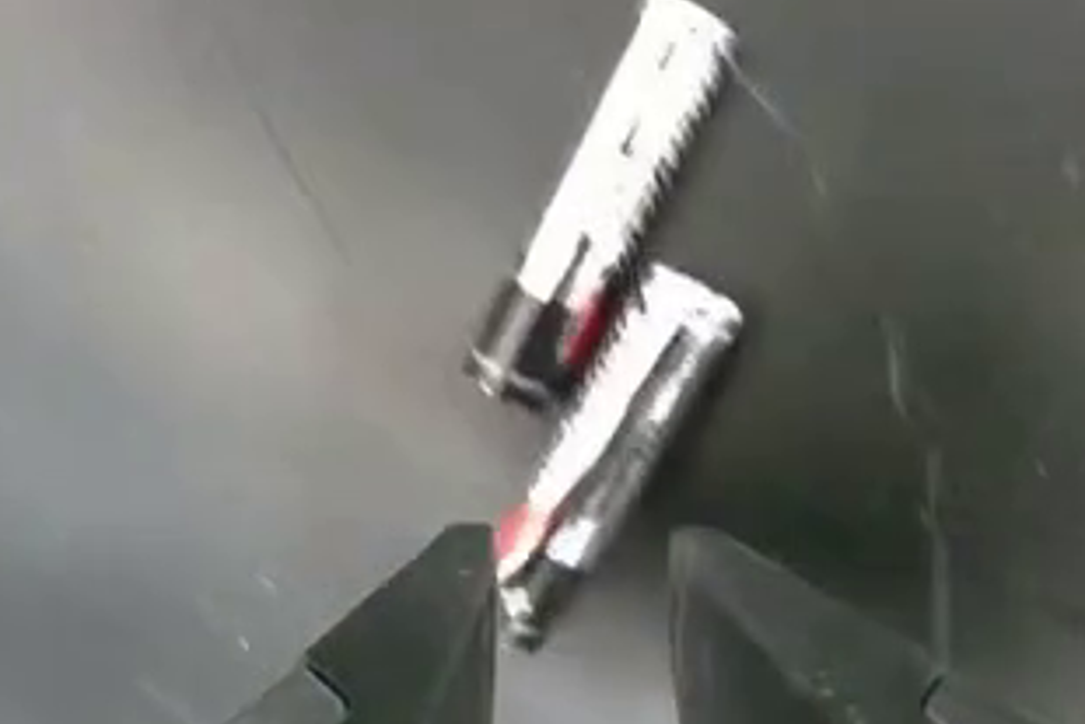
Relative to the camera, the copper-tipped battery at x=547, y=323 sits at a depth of 12.1 cm.
